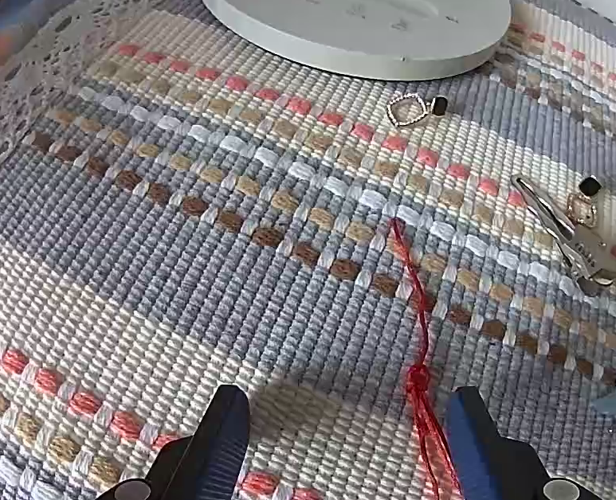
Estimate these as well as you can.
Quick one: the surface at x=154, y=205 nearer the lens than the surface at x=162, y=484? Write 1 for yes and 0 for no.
0
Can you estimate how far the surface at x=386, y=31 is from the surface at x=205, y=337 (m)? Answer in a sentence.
The distance from the surface at x=205, y=337 to the surface at x=386, y=31 is 0.139 m.
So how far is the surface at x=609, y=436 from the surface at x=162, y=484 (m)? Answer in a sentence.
Going straight from the surface at x=609, y=436 to the surface at x=162, y=484 covers 0.142 m.
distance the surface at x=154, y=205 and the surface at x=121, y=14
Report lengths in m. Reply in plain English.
Straight-line distance, the surface at x=154, y=205 to the surface at x=121, y=14: 0.106 m.
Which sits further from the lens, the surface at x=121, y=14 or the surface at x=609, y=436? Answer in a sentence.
For the surface at x=609, y=436 versus the surface at x=121, y=14, the deeper object is the surface at x=121, y=14.
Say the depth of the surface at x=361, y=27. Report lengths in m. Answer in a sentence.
The estimated depth of the surface at x=361, y=27 from the camera is 0.185 m.
